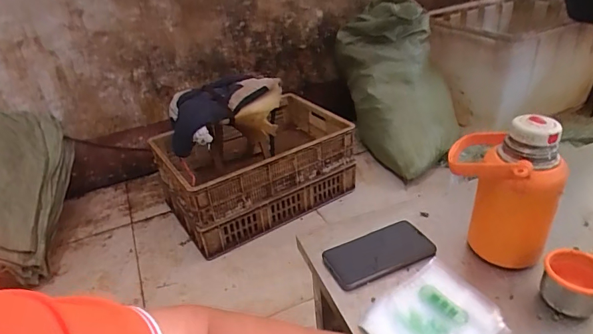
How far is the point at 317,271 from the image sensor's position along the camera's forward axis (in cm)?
59.4

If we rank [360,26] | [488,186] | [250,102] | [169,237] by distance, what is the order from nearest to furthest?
[488,186] → [250,102] → [169,237] → [360,26]

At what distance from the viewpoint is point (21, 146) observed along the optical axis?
1.482 m

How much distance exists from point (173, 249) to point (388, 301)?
1.032 m

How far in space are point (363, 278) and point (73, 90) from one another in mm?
1509

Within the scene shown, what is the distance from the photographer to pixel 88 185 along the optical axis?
193.4 cm

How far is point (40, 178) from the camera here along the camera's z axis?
148.0 centimetres

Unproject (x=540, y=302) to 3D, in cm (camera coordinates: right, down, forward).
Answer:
(30.9, 17.1, 51.8)

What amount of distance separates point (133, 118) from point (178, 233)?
66.3 centimetres

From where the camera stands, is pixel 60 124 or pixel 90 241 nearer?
pixel 90 241

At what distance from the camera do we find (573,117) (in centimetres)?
201.6

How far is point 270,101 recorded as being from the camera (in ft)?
4.153

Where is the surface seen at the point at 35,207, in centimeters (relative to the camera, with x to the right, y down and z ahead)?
(-87.7, 13.5, 137.7)

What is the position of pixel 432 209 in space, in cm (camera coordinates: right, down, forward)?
(22.8, 7.1, 68.7)

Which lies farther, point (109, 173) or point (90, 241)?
point (109, 173)

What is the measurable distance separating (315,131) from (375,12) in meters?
0.567

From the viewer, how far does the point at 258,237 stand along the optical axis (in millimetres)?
1375

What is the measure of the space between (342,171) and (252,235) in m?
0.402

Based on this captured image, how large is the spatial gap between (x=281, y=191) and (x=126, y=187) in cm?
81.3

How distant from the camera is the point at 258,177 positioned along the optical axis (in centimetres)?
129.2

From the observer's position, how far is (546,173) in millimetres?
493

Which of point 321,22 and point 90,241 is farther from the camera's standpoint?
point 321,22

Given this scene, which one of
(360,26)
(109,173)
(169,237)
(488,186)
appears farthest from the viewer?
(109,173)
